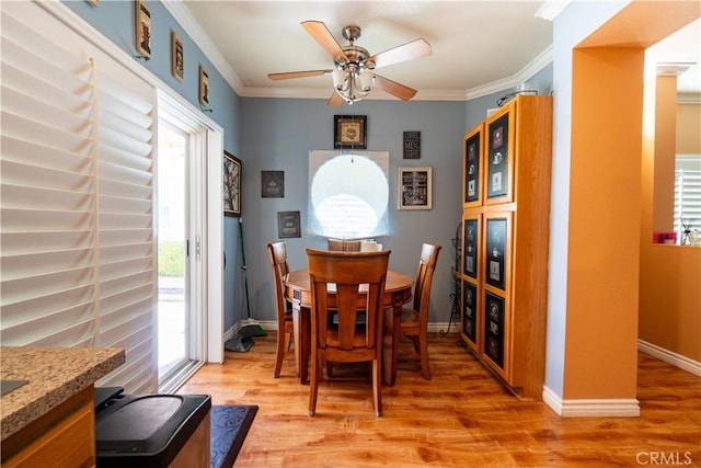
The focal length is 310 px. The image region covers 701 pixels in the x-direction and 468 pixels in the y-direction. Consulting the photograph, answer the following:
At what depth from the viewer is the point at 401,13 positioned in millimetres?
2061

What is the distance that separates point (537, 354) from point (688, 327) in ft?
5.14

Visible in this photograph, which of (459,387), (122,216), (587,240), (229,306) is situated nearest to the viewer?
(122,216)

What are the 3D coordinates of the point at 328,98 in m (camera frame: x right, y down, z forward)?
(-0.24, -1.47, 3.34)

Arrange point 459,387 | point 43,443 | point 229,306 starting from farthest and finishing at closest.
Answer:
point 229,306
point 459,387
point 43,443

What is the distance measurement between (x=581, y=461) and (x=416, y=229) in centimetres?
223

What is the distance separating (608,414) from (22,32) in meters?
3.26

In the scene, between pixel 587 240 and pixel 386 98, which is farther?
pixel 386 98

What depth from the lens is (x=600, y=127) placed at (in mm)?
1818

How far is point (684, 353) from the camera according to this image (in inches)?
98.8

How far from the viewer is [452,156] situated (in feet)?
11.1

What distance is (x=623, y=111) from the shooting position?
1817 millimetres

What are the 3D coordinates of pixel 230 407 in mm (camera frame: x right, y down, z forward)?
(-753, 1086, 1934)

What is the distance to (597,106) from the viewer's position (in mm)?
1817

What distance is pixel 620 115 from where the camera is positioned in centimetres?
182

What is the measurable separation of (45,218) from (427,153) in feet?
10.2

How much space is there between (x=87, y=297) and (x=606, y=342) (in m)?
2.72

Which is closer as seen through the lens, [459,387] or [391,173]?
[459,387]

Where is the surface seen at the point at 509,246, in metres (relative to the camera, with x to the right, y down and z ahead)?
(1.07, 0.08, 2.06)

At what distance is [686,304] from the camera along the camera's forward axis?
2.51 metres

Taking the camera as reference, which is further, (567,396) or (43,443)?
(567,396)

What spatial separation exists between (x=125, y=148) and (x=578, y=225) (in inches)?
97.6

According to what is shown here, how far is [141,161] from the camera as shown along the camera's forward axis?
158cm
